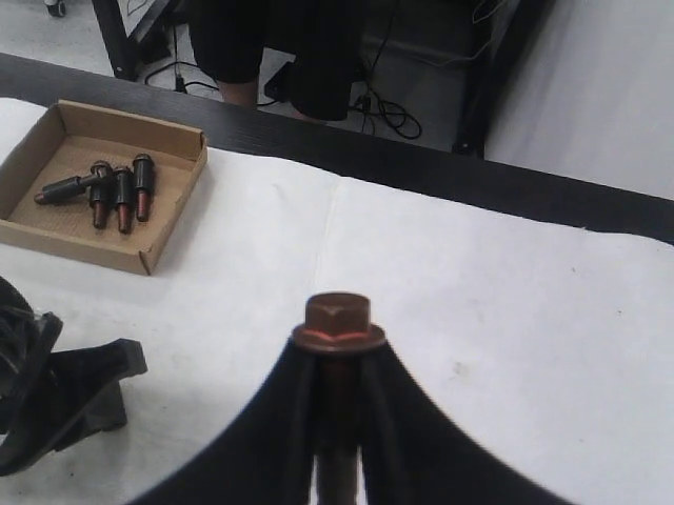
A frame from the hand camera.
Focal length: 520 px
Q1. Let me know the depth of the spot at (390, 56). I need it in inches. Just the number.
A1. 71.7

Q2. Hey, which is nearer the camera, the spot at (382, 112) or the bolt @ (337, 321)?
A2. bolt @ (337, 321)

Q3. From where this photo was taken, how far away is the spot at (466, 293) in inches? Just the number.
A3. 19.6

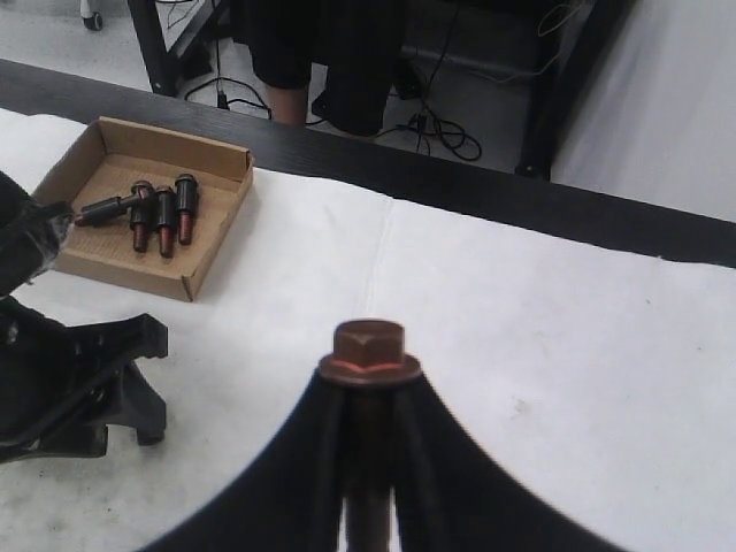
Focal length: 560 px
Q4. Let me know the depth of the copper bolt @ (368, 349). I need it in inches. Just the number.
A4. 4.3

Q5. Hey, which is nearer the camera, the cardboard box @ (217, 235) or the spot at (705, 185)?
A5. cardboard box @ (217, 235)

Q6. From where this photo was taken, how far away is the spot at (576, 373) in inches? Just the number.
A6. 18.8

